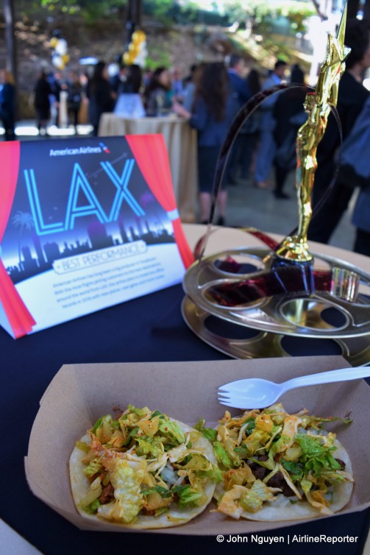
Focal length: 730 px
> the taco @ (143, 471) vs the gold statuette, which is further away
the gold statuette
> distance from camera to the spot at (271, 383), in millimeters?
578mm
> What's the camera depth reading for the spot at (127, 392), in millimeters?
576mm
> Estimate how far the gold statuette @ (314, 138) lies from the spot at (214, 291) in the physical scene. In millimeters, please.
158mm
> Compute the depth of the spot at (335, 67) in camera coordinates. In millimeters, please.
612mm
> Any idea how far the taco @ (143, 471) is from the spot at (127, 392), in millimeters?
67mm
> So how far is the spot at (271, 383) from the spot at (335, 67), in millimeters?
267mm
